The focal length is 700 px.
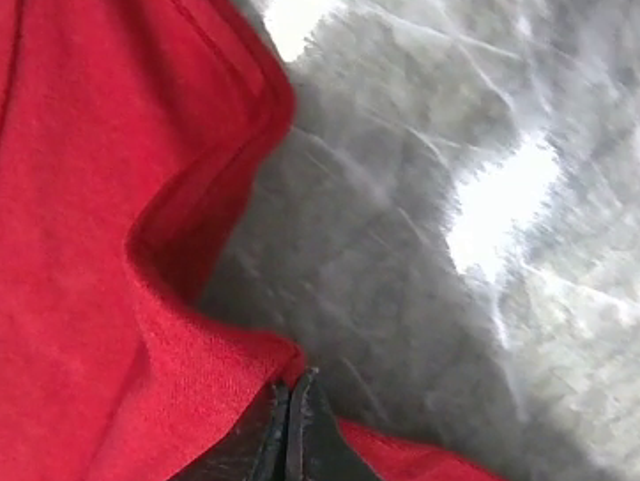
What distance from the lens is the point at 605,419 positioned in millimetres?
197

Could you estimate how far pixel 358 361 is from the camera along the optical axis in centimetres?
21.0

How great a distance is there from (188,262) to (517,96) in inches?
3.67

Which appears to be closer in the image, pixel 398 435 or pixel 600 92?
pixel 600 92

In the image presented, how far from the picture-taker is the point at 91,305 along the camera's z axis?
22.2 cm

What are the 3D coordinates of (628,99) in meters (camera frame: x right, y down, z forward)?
(0.066, -0.030, 0.151)

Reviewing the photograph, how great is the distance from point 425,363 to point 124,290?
0.311ft

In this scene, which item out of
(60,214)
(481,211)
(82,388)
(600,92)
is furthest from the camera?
(82,388)

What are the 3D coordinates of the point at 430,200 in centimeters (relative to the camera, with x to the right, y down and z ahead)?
(2.8, -1.0, 17.6)

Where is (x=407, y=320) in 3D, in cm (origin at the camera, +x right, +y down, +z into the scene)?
(2.5, 2.3, 19.8)

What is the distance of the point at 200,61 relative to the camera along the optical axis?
6.67 inches

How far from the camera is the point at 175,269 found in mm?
185

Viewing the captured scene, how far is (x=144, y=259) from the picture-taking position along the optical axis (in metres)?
0.167

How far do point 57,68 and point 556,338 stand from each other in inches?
5.82

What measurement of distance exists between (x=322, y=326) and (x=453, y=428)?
0.054 meters

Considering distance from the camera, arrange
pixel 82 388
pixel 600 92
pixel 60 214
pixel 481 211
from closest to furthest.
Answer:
pixel 600 92 → pixel 481 211 → pixel 60 214 → pixel 82 388

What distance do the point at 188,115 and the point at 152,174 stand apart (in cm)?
2.0

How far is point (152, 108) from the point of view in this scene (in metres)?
0.175

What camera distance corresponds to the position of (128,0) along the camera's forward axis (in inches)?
6.46

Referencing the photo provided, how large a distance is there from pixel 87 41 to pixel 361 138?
0.228 ft

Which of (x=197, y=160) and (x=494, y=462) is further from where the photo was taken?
(x=494, y=462)

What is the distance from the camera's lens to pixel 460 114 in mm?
163

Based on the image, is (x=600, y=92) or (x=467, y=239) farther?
(x=467, y=239)
